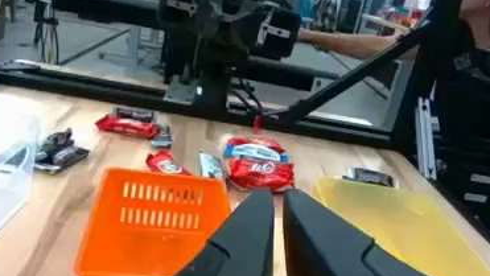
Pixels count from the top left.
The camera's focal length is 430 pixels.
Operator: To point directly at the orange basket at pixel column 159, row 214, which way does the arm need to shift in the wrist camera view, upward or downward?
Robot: down
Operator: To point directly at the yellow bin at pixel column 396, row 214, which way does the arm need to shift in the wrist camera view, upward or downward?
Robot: down
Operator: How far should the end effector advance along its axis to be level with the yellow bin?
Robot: 31.3 cm
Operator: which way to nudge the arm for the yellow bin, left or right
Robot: right
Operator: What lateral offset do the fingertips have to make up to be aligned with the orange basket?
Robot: 8.9 cm to the left
